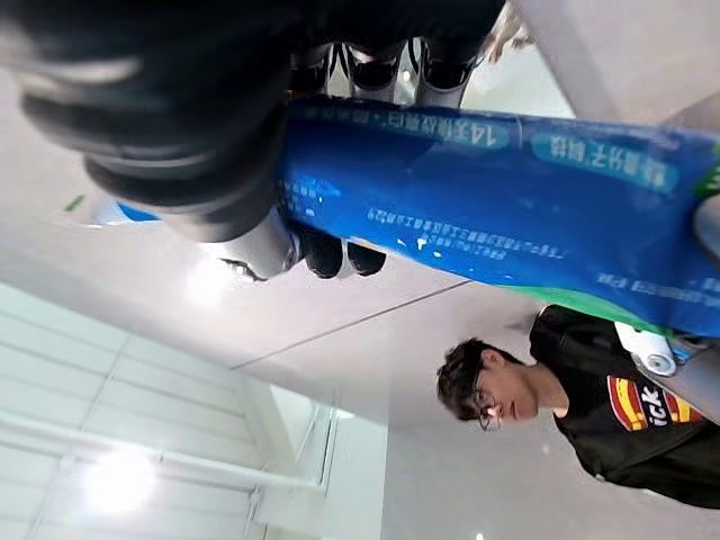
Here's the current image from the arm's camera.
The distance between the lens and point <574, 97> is 19.0 in.
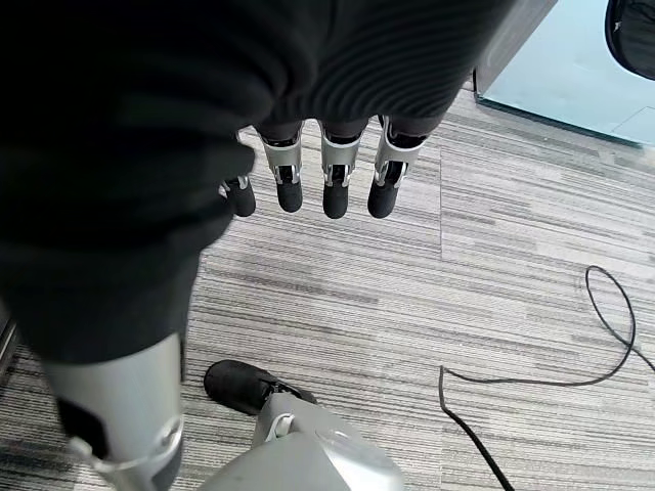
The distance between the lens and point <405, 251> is 25.3 in.
